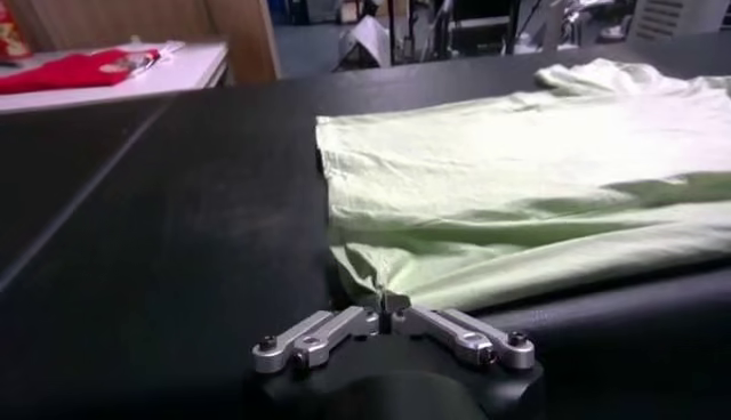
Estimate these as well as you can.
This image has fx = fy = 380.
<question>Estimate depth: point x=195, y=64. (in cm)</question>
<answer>About 83.6 cm</answer>
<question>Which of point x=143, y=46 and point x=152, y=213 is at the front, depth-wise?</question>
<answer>Point x=152, y=213</answer>
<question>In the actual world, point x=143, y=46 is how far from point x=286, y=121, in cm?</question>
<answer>About 73.9 cm</answer>
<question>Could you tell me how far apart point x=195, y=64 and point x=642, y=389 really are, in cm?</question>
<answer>About 93.2 cm</answer>
